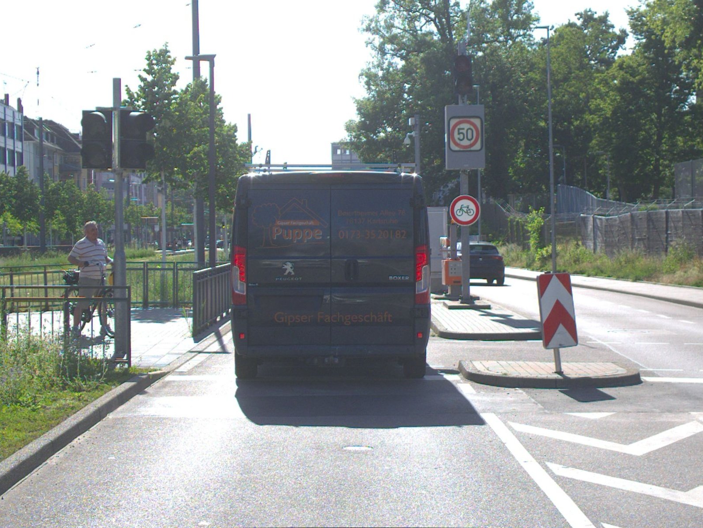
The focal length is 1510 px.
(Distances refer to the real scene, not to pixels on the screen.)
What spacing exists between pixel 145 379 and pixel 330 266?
2176 mm

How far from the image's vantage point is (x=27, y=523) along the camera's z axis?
7926 millimetres

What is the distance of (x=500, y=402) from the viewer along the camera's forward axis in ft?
44.9

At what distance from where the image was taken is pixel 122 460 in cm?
1020

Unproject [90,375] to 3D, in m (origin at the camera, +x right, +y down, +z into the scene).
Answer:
(-2.63, 1.11, 15.16)

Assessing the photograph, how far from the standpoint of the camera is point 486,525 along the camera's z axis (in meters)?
8.02

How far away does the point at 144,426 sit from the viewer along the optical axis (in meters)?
12.0

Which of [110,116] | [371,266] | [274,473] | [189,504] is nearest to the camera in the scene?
[189,504]

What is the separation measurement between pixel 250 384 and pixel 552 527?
25.4 feet

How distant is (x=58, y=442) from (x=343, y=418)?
309 centimetres

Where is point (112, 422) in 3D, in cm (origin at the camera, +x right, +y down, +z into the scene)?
(-192, 126, 1210)

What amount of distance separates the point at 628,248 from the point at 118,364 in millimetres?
38955

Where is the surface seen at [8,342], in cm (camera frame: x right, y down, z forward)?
(-333, 76, 1461)

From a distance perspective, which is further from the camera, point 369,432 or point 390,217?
point 390,217

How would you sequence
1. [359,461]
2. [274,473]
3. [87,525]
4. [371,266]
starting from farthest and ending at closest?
1. [371,266]
2. [359,461]
3. [274,473]
4. [87,525]

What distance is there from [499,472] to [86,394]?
528cm

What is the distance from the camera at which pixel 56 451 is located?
9.96 m

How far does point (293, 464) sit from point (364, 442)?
1192mm

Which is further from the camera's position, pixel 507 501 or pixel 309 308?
pixel 309 308

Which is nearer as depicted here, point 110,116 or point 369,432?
point 369,432

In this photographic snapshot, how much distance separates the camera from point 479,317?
25.7 m

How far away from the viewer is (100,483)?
9.22 m

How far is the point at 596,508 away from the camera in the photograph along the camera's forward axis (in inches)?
332
